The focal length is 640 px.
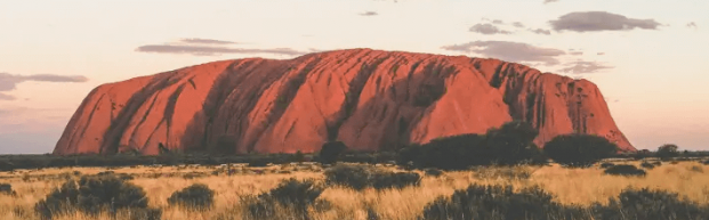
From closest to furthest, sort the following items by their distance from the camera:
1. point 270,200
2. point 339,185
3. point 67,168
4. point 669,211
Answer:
point 669,211, point 270,200, point 339,185, point 67,168

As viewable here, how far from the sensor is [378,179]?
836 inches

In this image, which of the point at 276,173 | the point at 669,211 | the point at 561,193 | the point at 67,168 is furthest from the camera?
the point at 67,168

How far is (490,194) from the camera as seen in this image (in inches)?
442

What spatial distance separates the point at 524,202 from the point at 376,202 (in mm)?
4500

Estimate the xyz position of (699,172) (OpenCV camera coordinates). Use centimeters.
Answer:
(1477, 272, 2855)

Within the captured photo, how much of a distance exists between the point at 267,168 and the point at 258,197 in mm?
36676

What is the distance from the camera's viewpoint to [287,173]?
35.7 meters

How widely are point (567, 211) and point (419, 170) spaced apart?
3085 cm

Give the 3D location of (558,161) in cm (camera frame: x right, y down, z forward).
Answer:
(1624, 413, 5229)

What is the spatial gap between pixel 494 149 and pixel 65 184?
102ft

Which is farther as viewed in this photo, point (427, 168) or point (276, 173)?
point (427, 168)

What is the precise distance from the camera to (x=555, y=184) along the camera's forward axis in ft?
65.6

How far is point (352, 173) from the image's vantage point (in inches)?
897

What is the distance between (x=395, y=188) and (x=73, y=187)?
8581 mm

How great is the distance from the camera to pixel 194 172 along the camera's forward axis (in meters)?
41.1

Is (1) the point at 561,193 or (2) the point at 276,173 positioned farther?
(2) the point at 276,173

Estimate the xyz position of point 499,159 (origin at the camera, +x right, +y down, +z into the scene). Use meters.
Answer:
(9.14, 3.13, 41.23)

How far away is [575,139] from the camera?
174 ft

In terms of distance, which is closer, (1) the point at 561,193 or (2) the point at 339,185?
(1) the point at 561,193

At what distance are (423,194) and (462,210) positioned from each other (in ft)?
15.8

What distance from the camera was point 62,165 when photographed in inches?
2841

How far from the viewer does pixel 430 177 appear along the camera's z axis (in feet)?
93.6
